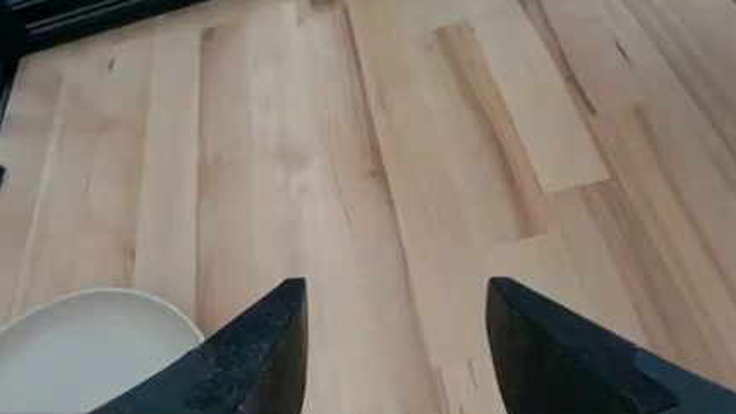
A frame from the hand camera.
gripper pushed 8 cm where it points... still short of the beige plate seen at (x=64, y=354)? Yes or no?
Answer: Yes
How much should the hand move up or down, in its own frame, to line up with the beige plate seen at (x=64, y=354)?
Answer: 6.3 in down
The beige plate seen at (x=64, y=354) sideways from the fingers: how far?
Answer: 7.8 in to the left
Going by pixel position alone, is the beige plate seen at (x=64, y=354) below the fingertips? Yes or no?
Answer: Yes
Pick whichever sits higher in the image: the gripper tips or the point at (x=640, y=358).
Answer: The gripper tips
